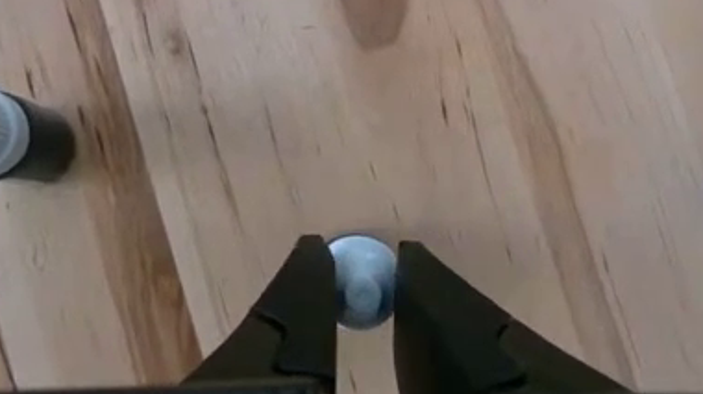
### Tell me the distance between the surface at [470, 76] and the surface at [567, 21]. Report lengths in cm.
2.9

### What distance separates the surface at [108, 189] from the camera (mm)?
141

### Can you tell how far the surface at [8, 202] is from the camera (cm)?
14.0

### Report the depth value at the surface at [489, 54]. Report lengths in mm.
149

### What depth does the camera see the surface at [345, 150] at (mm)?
146

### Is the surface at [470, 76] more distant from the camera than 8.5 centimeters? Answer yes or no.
yes

